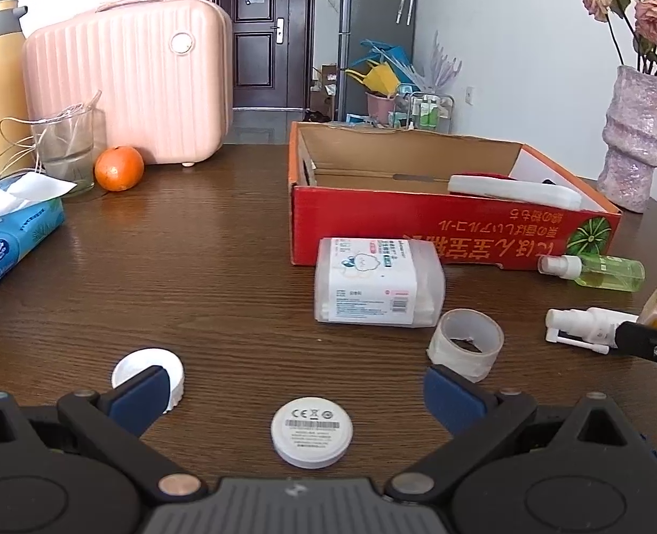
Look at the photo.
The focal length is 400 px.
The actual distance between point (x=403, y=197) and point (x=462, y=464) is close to 247mm.
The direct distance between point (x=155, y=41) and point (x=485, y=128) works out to 1541mm.
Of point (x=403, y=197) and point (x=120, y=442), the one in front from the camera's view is point (x=120, y=442).
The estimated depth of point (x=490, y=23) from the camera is 1431mm.
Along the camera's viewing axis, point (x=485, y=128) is 1605mm out.
